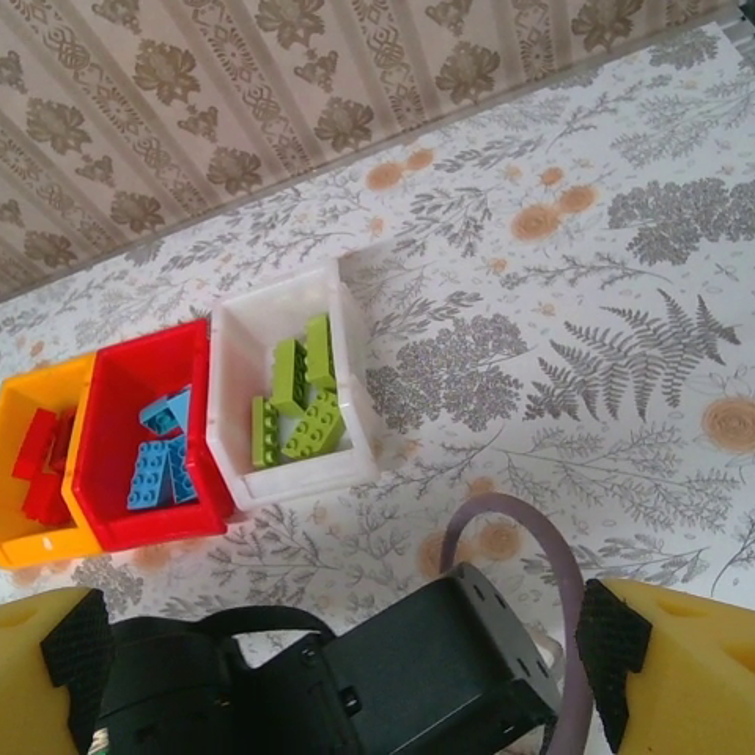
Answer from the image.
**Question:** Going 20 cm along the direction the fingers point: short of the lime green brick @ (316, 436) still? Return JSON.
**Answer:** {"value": true}

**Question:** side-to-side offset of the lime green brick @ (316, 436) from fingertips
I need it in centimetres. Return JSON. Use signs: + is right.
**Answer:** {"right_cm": -1.4}

